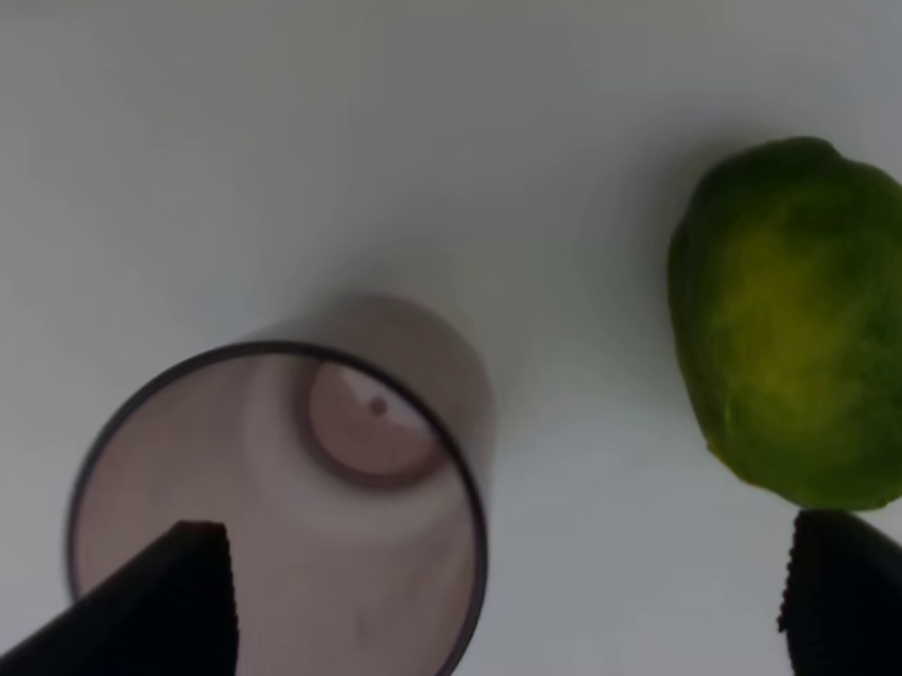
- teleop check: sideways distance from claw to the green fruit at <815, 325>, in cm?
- 5.8 centimeters right to line up with the green fruit at <815, 325>.
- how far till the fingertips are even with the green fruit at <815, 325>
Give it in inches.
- About 2.1 inches, forward only.
